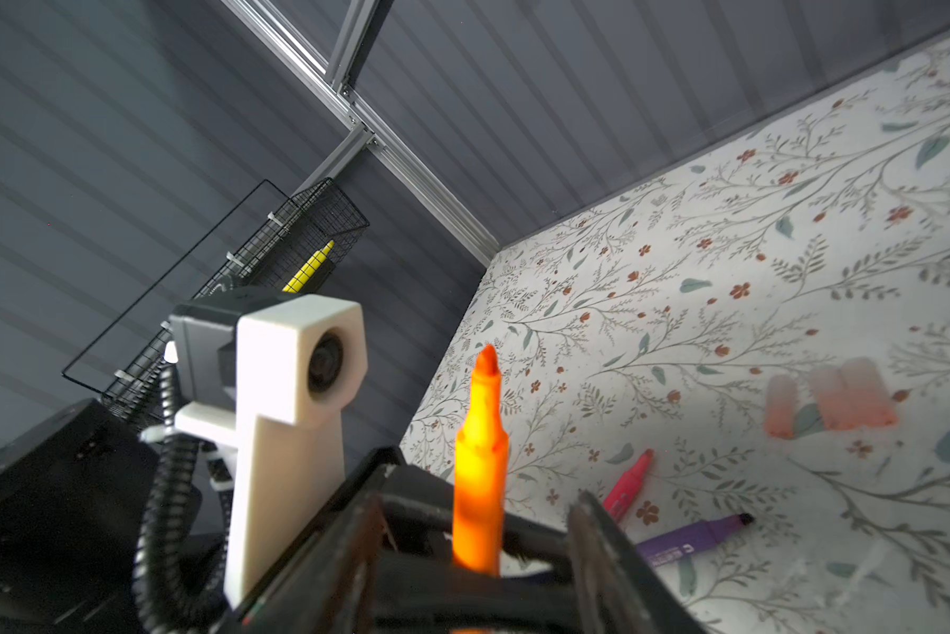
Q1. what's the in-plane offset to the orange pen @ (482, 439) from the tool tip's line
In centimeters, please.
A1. right by 0.3 cm, up by 1.8 cm

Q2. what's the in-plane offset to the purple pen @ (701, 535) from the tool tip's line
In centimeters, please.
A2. right by 14.7 cm, down by 13.7 cm

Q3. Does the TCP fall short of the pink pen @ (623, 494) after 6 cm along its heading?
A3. yes

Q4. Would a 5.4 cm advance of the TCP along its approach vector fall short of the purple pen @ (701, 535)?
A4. yes

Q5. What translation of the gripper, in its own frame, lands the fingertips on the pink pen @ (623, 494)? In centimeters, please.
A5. right by 11.9 cm, down by 16.1 cm, forward by 12.6 cm

